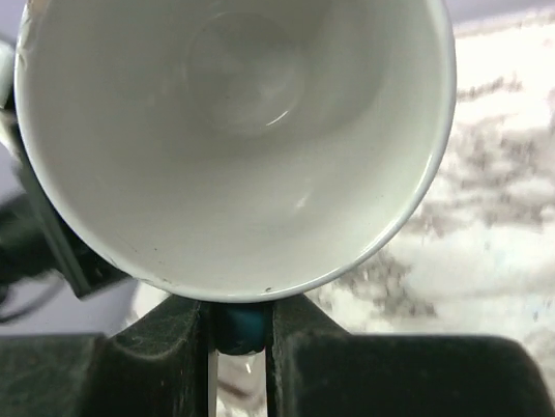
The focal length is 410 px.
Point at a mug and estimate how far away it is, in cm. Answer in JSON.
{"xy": [236, 118], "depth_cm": 12.6}
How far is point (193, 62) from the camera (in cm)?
12.1
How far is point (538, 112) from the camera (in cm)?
39.9
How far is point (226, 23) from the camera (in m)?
0.113
